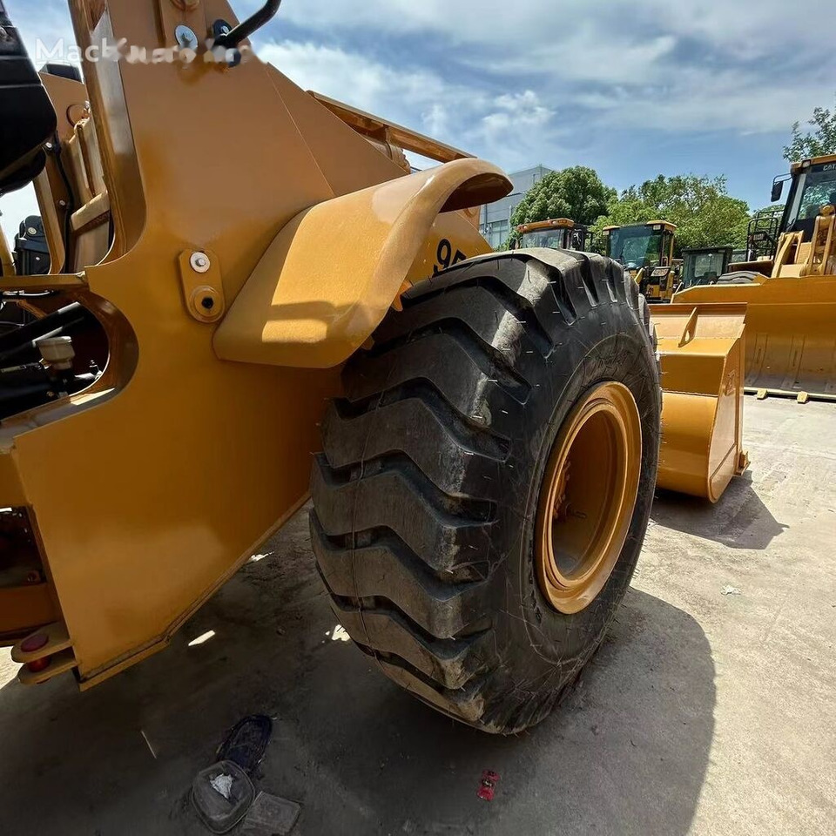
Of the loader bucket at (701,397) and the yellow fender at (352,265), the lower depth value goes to the yellow fender.
